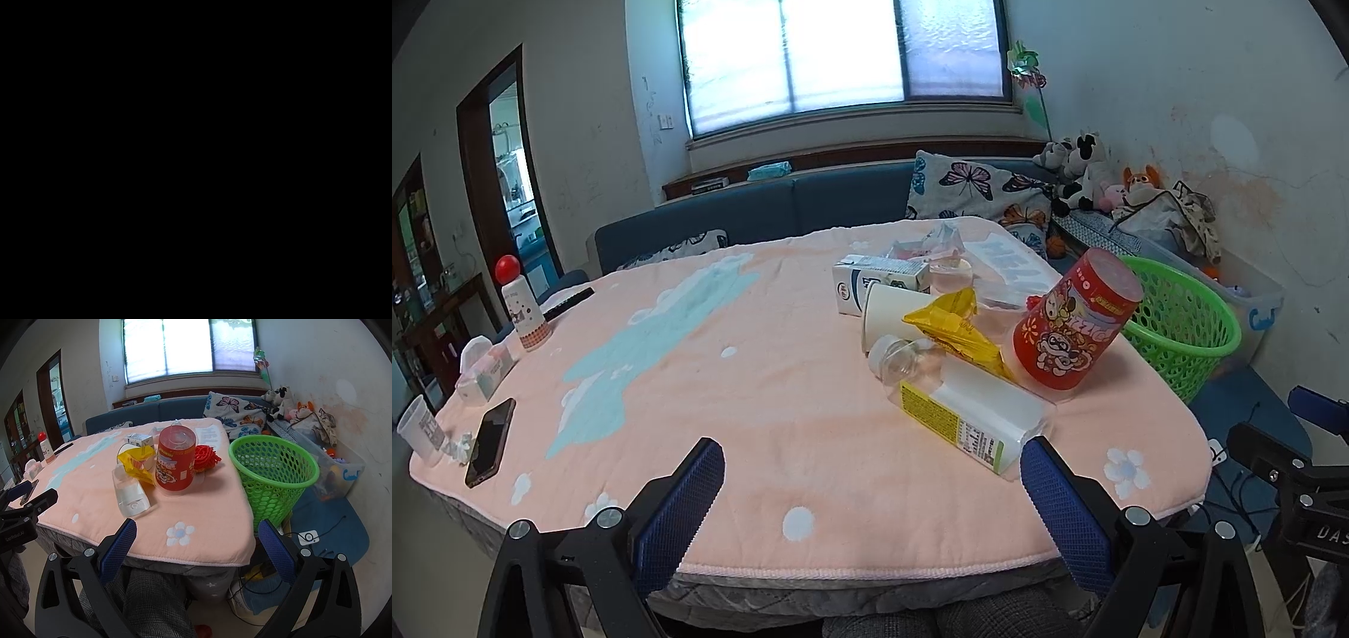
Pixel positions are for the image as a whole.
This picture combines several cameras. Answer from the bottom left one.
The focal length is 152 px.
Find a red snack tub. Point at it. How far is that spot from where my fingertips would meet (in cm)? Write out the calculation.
Where the fingertips would meet: at (198, 518), depth ~ 12.9 cm
Red snack tub: at (175, 466), depth ~ 23.0 cm
Ahead = object depth - fingertip depth = 23.0 - 12.9 = 10.1 cm
Right of the fingertips ~ -3.5 cm
Down from the fingertips ~ -5.3 cm
Straight-line distance = sqrt(ahead**2 + right**2 + down**2) = sqrt(10.1**2 + (-3.5)**2 + (-5.3)**2) = 11.9 cm
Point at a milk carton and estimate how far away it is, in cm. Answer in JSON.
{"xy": [138, 441], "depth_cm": 38.4}
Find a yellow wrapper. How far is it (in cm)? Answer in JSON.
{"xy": [137, 464], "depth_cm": 28.9}
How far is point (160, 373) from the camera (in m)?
1.817
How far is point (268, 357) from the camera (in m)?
1.306
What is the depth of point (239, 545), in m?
0.199
